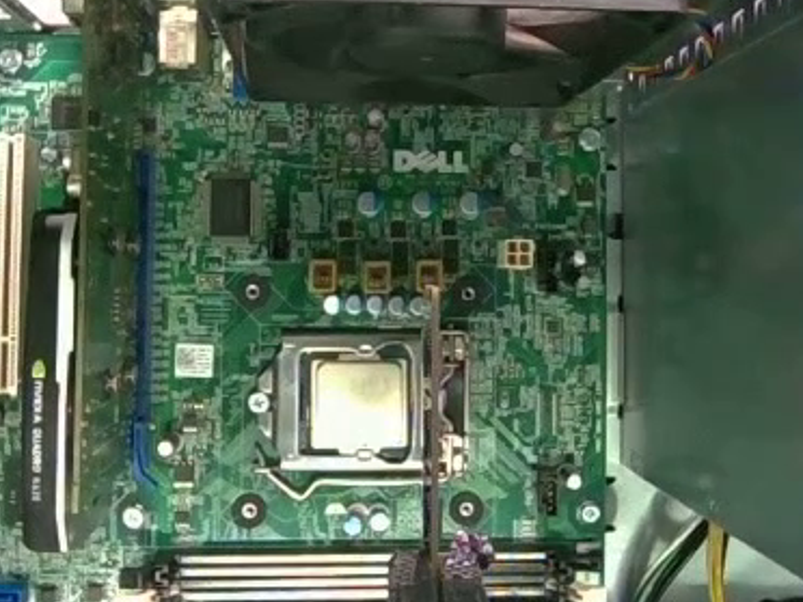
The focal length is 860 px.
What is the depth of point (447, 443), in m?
0.296
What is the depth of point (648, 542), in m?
0.312
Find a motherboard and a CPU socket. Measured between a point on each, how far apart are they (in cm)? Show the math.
Motherboard: at (175, 288), depth ≈ 29.6 cm
CPU socket: at (348, 389), depth ≈ 29.3 cm
Offset in the image plane ≈ 6.9 cm
Depth offset = 29.6 − 29.3 = 0.3 cm
Straight-line distance = √(offset in the image plane² + depth offset²) = √(6.9² + 0.3²) = 6.9 cm
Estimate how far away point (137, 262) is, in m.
0.278
